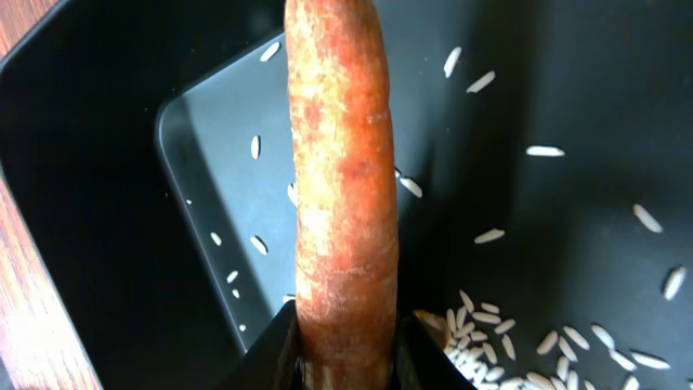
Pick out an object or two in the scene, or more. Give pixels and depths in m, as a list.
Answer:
- carrot (345, 185): 0.067 m

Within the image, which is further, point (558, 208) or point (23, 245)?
point (23, 245)

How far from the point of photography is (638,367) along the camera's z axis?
0.262ft

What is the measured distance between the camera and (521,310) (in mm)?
88

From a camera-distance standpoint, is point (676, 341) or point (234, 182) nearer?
point (676, 341)

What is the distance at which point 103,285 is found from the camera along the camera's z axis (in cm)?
10.5

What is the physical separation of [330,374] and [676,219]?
0.260ft

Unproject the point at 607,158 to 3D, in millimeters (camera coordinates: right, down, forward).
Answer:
(55, -8, 74)

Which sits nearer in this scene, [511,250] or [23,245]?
[511,250]

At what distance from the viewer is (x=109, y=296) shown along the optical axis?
4.15 inches

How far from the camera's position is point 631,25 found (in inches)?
2.67

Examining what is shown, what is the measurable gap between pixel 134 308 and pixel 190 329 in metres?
0.021

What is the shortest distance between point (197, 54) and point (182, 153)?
0.037m

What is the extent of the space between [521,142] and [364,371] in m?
0.062

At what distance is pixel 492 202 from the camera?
85 millimetres

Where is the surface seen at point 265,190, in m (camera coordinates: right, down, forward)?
(-0.026, -0.002, 0.112)

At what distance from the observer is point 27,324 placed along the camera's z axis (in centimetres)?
21.0

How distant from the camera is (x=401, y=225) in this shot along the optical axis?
96mm
